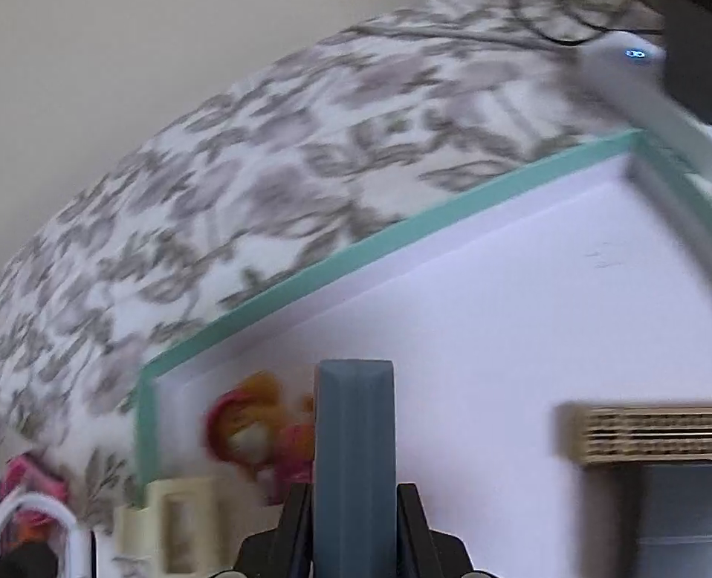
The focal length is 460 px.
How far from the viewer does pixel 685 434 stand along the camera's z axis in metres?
0.12

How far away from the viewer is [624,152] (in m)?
0.19

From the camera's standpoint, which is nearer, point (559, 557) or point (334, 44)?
point (559, 557)

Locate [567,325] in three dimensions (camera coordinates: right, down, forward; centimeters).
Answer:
(8.9, 1.2, 17.7)

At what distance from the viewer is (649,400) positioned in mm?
148

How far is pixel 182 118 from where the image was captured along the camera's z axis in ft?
1.43

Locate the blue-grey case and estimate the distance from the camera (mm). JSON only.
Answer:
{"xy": [354, 448], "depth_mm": 98}

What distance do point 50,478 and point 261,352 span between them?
0.19 meters

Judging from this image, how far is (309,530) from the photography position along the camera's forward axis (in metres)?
0.09

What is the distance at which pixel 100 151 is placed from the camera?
0.46 metres

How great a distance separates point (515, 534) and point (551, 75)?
270 mm

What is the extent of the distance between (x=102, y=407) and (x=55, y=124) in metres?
0.36

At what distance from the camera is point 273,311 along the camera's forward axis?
0.22 metres

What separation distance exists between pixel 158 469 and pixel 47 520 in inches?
5.29

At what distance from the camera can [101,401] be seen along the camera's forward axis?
0.903 feet

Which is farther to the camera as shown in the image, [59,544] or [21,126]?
[21,126]

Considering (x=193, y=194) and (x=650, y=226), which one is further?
(x=193, y=194)

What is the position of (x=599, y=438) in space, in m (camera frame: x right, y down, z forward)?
(0.085, 0.048, 0.136)
